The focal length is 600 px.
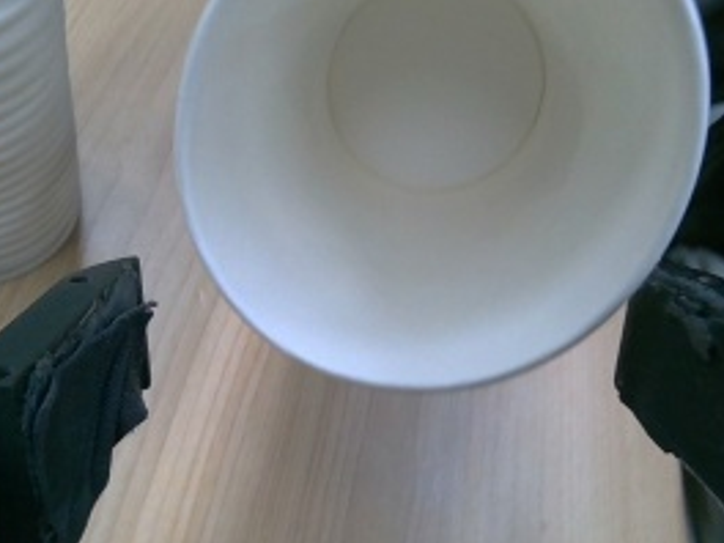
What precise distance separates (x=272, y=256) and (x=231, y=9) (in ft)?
0.13

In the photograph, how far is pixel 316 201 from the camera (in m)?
0.12

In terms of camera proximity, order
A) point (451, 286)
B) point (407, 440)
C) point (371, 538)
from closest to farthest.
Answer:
point (451, 286), point (371, 538), point (407, 440)

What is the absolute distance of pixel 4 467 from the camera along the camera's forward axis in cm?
6.5

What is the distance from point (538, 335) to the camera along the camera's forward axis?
3.89 inches

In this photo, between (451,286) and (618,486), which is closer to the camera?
(451,286)

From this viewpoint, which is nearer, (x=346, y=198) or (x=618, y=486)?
(x=346, y=198)

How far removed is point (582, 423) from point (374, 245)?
169 mm

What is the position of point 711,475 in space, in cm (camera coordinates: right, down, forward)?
(4.8, 2.8, 8.5)

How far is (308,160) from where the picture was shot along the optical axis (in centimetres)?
11.8

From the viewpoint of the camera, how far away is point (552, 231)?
0.360 feet

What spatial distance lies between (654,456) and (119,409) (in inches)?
9.15

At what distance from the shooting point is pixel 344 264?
113mm

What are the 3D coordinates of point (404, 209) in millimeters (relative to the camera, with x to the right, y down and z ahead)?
(9, -13, 125)

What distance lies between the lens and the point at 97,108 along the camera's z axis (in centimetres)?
24.2

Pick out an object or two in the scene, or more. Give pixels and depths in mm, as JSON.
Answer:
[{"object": "cup", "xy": [437, 160], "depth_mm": 127}]

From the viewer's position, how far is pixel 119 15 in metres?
0.27
